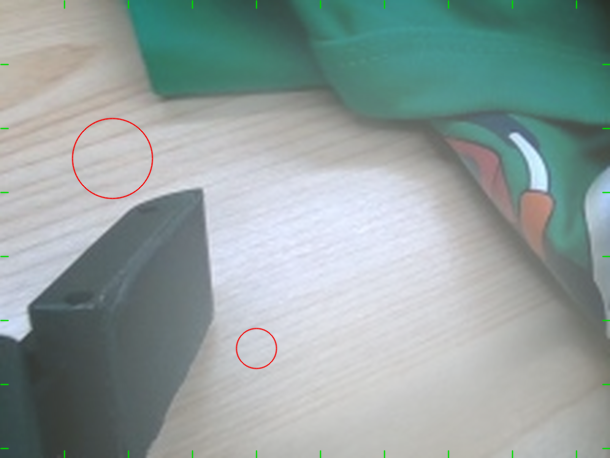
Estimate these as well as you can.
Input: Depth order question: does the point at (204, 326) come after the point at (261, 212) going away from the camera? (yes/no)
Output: No
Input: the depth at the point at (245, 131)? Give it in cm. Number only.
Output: 13.1
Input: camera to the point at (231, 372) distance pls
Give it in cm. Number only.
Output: 10.9
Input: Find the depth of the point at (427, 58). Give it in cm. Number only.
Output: 11.6
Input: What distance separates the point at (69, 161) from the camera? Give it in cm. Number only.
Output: 12.4
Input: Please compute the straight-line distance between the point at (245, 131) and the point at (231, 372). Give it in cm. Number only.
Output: 5.2
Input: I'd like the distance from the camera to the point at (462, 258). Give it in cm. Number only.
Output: 12.2
